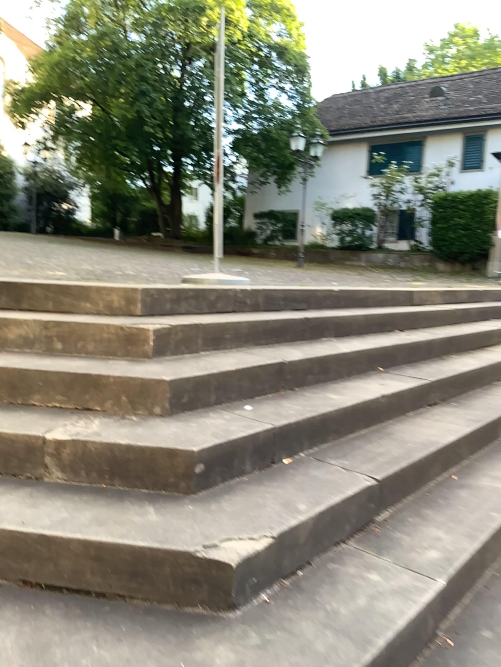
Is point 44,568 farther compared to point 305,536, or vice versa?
point 305,536

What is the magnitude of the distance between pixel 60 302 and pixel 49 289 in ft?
0.32

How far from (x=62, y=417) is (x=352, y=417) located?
1.27 meters

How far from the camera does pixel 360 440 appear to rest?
94.9 inches

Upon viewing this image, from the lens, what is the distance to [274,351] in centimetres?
289

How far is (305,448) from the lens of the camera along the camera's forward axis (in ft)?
7.22

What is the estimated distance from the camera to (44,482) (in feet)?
5.83

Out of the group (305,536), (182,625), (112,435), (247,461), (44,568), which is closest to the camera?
(182,625)

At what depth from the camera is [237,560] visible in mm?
1434

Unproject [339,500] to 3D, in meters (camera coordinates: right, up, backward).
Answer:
(0.28, -0.54, -1.75)

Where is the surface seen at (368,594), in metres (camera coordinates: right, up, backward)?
(0.33, -0.74, -1.54)

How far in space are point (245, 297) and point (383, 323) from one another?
1263 millimetres

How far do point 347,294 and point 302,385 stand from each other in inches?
64.5

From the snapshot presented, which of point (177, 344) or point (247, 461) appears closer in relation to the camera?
point (247, 461)

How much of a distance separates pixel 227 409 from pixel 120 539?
0.80 metres

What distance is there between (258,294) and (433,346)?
138cm

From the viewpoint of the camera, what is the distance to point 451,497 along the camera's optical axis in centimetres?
222

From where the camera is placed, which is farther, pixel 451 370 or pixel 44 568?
pixel 451 370

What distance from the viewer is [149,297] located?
112 inches

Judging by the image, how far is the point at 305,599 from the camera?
4.85ft

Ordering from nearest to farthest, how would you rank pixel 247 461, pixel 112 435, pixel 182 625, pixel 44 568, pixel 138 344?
pixel 182 625 < pixel 44 568 < pixel 112 435 < pixel 247 461 < pixel 138 344

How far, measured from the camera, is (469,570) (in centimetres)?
188

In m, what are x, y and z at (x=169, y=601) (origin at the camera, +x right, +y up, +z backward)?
(-0.21, -0.71, -1.44)
